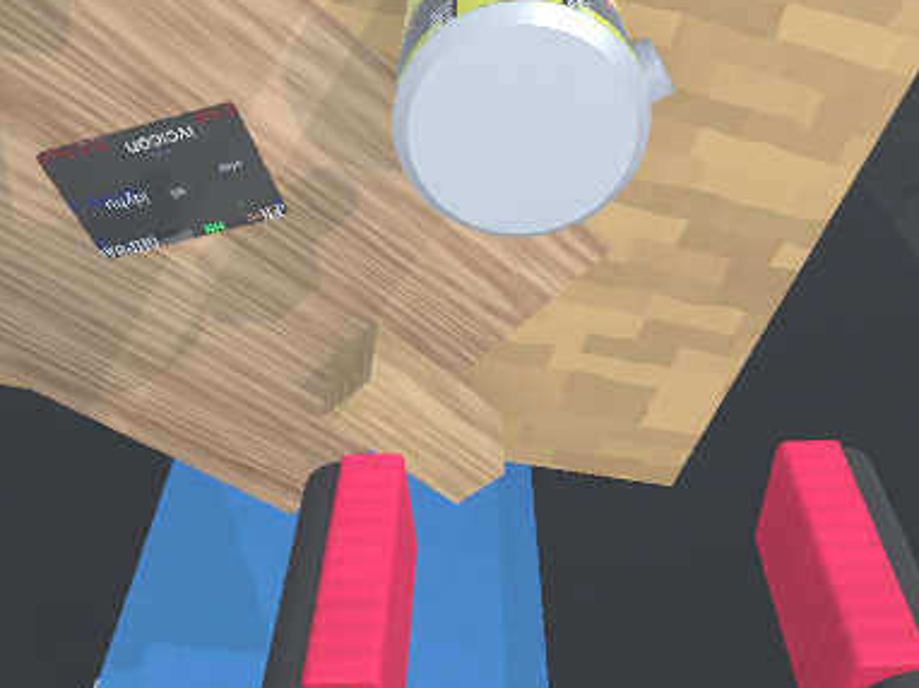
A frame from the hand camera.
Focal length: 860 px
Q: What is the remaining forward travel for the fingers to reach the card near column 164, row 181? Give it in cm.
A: 23.6 cm
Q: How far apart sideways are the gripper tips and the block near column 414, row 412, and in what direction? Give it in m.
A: left: 0.052 m
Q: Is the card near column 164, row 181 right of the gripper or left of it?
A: left
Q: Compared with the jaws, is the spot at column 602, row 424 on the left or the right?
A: right
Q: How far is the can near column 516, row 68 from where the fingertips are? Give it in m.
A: 0.119 m
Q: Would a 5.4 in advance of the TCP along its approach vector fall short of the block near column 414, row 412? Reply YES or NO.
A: YES
